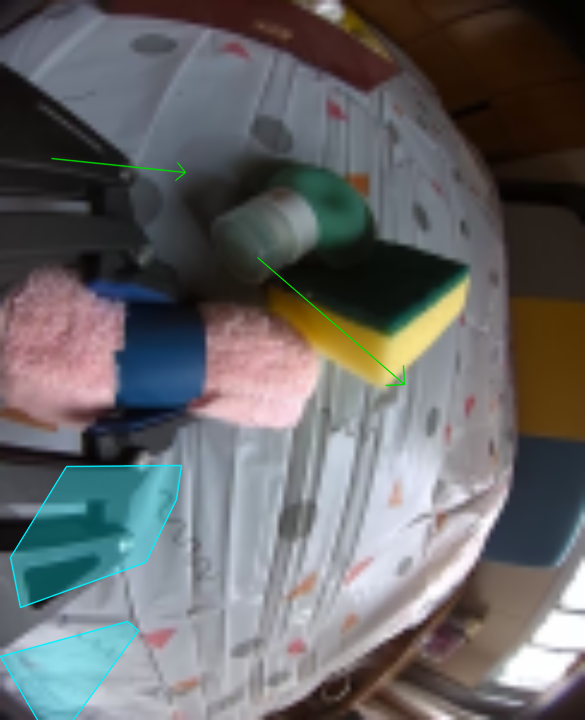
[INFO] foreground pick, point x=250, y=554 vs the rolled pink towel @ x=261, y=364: The rolled pink towel @ x=261, y=364.
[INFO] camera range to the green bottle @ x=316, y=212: 11.2 centimeters.
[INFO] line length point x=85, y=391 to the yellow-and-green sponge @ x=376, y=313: 9.7 centimeters.
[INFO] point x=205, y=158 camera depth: 11.2 centimeters.
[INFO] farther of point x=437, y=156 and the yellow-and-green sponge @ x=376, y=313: Point x=437, y=156.
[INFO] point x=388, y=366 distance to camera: 9.9 centimeters.
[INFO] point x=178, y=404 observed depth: 8.9 centimeters.
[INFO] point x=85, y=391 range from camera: 6.6 centimeters.
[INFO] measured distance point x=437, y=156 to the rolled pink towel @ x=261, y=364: 40.4 centimeters.
